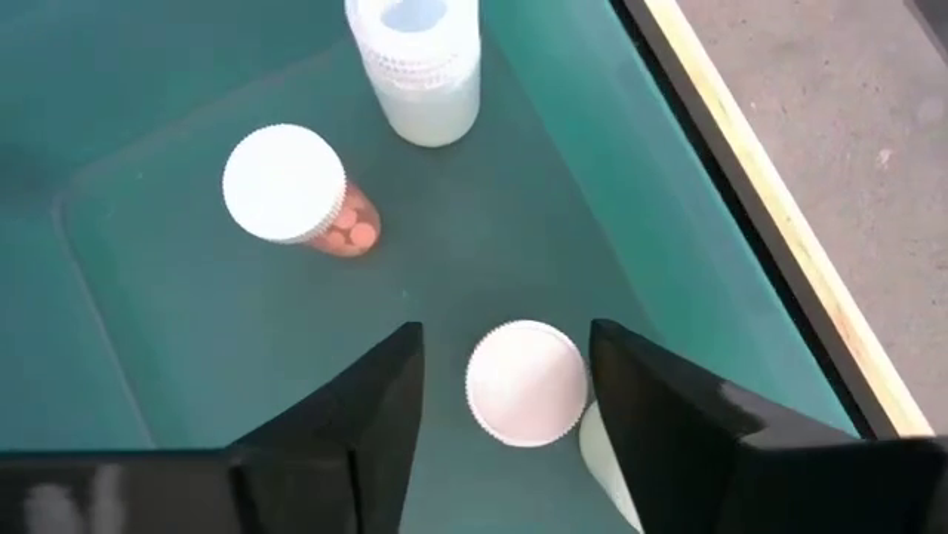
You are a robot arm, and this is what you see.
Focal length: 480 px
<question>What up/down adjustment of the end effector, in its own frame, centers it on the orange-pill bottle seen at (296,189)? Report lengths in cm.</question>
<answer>It's 3.3cm up.</answer>
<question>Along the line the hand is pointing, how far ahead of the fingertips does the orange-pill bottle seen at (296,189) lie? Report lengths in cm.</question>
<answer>Close to 1.2cm.</answer>
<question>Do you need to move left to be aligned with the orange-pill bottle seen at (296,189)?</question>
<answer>yes</answer>
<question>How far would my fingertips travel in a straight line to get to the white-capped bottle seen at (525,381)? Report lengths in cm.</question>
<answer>That's about 1.0cm.</answer>
